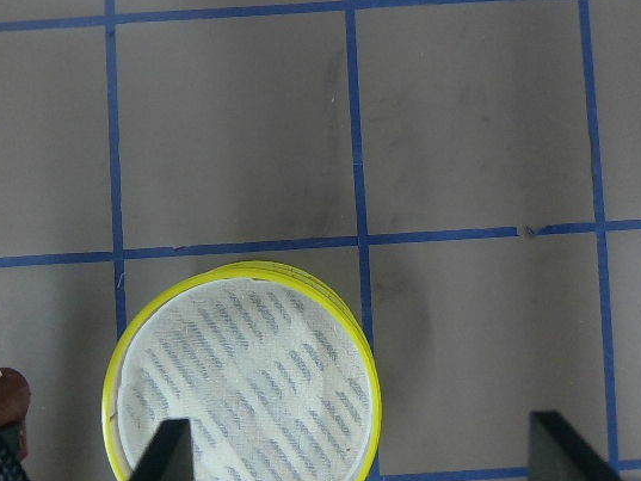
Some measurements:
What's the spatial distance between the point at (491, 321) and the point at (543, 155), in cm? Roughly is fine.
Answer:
17cm
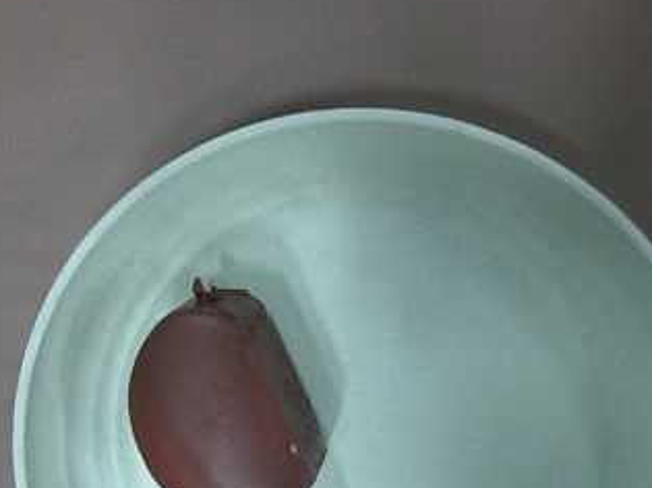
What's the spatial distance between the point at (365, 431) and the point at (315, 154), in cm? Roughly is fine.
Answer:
8cm
